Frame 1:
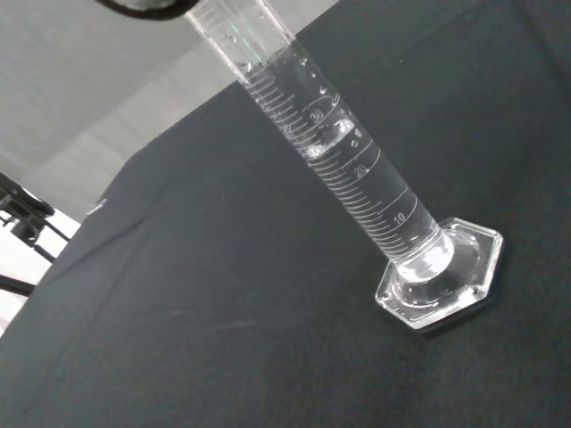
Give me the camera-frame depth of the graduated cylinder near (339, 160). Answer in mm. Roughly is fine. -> 208
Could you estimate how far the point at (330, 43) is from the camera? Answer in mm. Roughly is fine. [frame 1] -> 651
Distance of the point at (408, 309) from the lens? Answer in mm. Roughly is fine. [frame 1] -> 241
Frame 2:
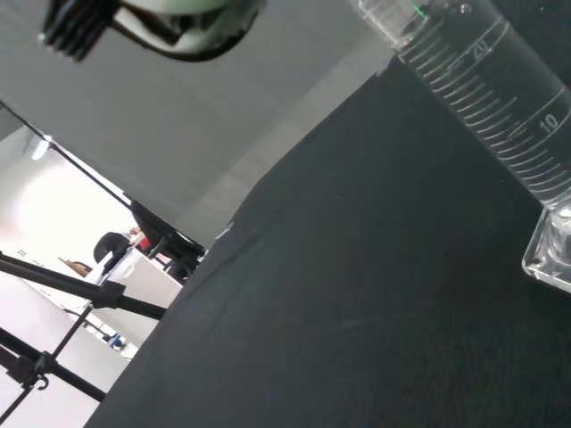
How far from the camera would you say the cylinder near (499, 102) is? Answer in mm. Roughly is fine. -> 145
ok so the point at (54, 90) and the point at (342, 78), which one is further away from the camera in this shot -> point at (54, 90)
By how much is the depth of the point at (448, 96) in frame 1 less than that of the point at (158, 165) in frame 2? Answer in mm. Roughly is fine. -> 1894
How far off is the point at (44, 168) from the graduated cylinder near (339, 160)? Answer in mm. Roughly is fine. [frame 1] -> 2274
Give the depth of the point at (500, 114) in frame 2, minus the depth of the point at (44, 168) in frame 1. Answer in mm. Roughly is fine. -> -2092
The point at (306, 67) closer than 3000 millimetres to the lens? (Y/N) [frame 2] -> Y
